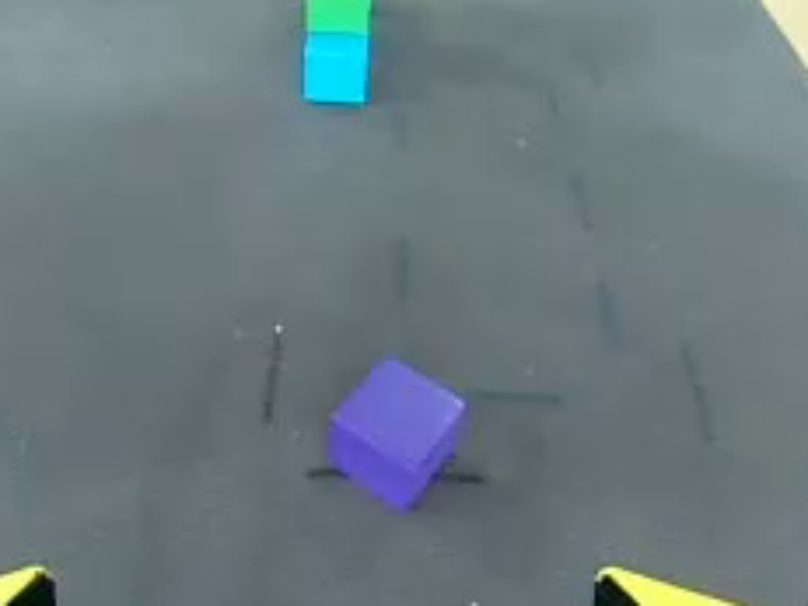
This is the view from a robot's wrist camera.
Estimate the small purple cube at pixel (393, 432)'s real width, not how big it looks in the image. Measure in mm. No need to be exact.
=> approximately 34 mm
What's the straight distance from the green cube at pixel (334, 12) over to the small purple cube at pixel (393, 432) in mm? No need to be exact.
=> approximately 215 mm
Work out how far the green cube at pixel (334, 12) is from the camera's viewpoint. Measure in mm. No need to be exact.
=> approximately 330 mm
